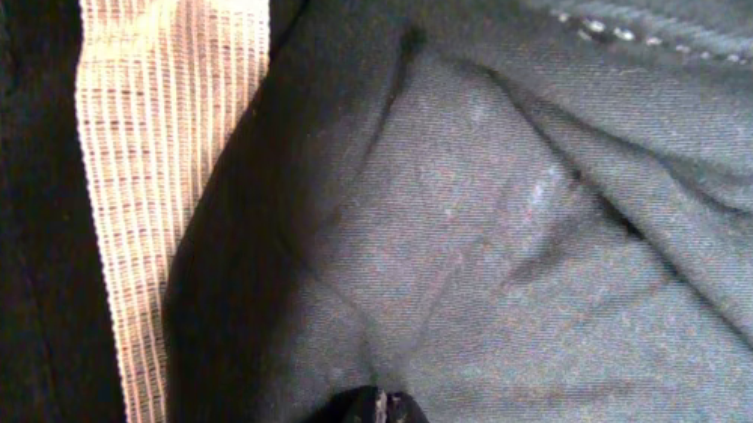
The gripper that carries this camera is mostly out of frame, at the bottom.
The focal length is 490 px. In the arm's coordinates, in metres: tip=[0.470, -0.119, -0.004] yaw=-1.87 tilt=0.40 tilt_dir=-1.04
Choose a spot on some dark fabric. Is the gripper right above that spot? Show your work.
Dark fabric: pixel (14, 398)
Spot straight below the gripper: (379, 405)
Gap right in the image ≈ -0.064 m
Gap up in the image ≈ 0.010 m
Image right, in the arm's axes = (cos(yaw), sin(yaw)) = (cos(-1.87), sin(-1.87)) = (-0.295, -0.956)
Image up, in the arm's axes = (-sin(yaw), cos(yaw)) = (0.956, -0.295)
Move = gap right × image right + gap up × image up = -0.064 × (-0.295, -0.956) + 0.010 × (0.956, -0.295) = (0.028, 0.058) m
New position = tip + move = (0.470, -0.119) + (0.028, 0.058) = (0.498, -0.061) m
Distance to move = √(0.028² + 0.058²) = 0.064 m
Lined up (within 0.02 m)? 0.064 ≥ 0.02, so no
